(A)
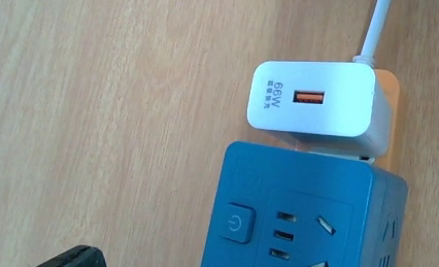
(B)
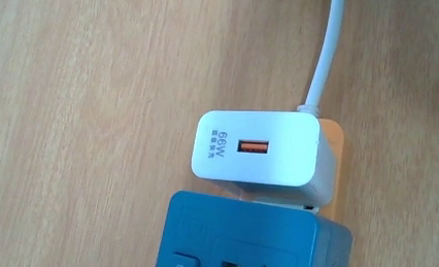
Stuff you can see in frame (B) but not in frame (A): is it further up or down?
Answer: Up
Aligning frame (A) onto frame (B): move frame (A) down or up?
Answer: Down
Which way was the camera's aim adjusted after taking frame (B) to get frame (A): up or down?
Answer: Down
